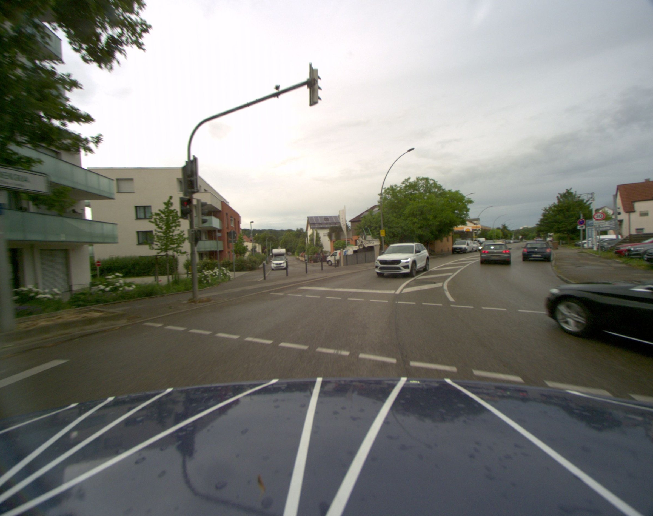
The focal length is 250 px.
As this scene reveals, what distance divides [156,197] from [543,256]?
3672 centimetres

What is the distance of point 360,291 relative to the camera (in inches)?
373

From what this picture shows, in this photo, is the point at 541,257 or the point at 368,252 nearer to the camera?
the point at 541,257

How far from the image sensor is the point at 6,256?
12.2 m

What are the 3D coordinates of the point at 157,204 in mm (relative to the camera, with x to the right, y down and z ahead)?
(-19279, -6061, 27744)

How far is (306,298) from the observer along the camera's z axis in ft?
27.4

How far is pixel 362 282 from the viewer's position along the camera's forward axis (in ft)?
39.0

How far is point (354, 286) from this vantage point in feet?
35.3

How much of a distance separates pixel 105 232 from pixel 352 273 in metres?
15.4

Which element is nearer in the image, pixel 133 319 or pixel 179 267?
pixel 133 319

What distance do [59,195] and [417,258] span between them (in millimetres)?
13224

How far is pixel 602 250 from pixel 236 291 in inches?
1176

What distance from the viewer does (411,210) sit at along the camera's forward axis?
29.7 meters

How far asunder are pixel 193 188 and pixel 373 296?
21.5ft

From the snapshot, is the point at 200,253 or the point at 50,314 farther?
the point at 200,253

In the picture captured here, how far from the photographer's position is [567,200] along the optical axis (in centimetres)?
3983

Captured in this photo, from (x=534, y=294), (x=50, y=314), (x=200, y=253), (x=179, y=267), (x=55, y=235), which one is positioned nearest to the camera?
(x=50, y=314)

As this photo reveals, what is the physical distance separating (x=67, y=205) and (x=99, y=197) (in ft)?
37.5

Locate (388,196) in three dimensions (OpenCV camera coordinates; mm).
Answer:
(8170, -8170, 32991)

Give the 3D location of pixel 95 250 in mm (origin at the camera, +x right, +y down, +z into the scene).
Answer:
(-25356, -788, 26730)

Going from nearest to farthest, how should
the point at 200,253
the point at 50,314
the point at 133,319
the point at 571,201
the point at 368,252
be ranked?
the point at 133,319 < the point at 50,314 < the point at 368,252 < the point at 200,253 < the point at 571,201

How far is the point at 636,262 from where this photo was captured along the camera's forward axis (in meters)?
13.9

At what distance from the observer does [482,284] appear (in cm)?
1035
